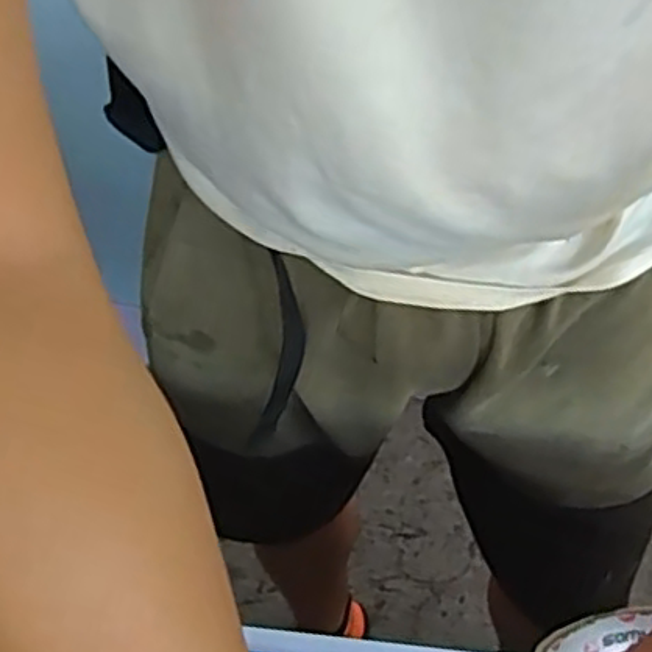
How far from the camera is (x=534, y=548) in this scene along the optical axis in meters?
0.713

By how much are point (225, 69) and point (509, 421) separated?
346 millimetres

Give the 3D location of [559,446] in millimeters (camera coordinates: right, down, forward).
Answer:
(155, 81, 586)

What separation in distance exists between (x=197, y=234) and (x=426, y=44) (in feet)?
0.850

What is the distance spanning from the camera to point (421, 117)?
312 mm

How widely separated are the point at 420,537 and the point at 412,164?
104.4 centimetres

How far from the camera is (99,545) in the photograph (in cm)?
23.6

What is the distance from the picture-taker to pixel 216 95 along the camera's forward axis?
12.91 inches

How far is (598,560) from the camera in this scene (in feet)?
2.256

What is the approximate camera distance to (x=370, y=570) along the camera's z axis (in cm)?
126.3

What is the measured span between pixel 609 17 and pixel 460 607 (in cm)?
106.6

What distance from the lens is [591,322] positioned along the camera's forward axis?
0.535 meters

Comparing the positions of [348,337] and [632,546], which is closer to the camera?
[348,337]

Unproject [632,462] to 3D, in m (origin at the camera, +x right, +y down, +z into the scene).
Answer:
(0.206, 0.092, 0.592)

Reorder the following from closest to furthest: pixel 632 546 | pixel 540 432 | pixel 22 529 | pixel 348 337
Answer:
pixel 22 529, pixel 348 337, pixel 540 432, pixel 632 546

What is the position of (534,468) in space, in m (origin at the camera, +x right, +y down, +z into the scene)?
(0.141, 0.098, 0.597)

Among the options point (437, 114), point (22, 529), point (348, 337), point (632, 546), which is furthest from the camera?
point (632, 546)

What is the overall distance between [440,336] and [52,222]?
29.5 cm

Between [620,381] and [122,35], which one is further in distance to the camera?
[620,381]

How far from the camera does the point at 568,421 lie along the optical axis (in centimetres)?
57.6

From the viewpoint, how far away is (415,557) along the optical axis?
1283mm

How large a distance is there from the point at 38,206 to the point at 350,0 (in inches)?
4.20
